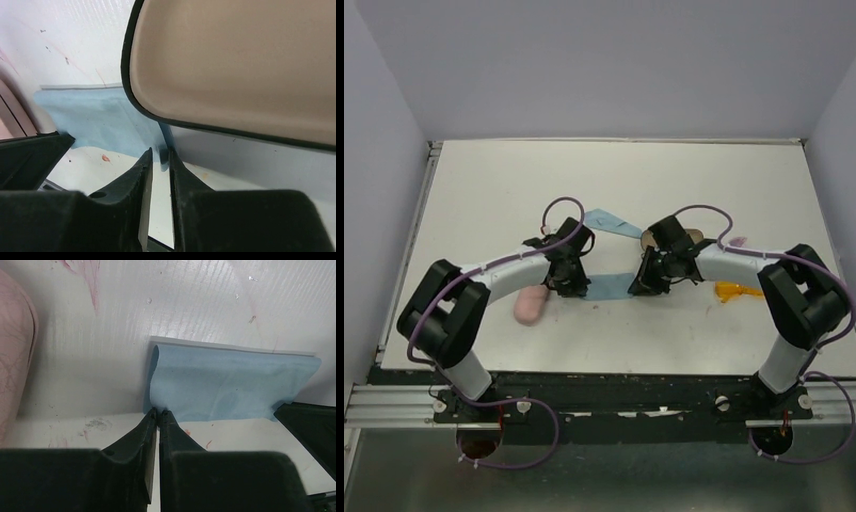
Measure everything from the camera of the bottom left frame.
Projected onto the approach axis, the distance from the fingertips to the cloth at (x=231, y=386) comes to 0.023m.
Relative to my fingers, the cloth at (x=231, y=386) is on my right.
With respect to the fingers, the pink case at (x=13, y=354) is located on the left.
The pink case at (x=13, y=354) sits 0.081m from the camera.
